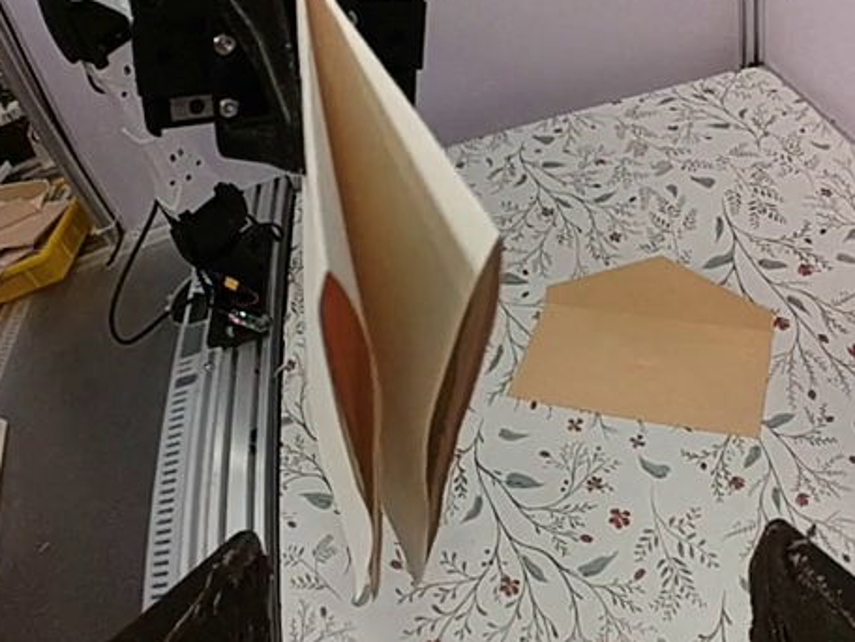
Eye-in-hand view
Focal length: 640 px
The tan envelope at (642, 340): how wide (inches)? 8.4 inches
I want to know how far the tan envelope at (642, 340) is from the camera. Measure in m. 0.563 meters
